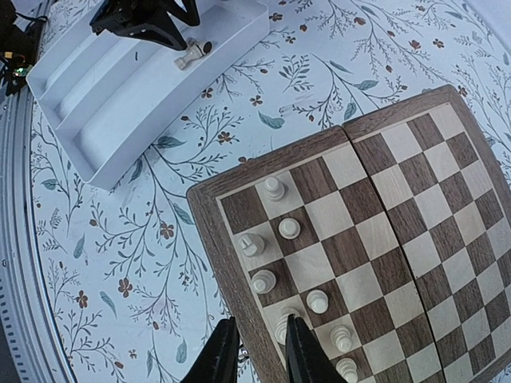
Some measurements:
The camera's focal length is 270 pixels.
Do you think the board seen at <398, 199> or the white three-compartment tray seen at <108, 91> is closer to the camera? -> the board
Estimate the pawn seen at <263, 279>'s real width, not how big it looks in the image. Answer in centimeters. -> roughly 1.8 cm
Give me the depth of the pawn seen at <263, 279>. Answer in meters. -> roughly 0.196 m
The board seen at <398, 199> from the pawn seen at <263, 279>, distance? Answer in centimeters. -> roughly 12.4 cm
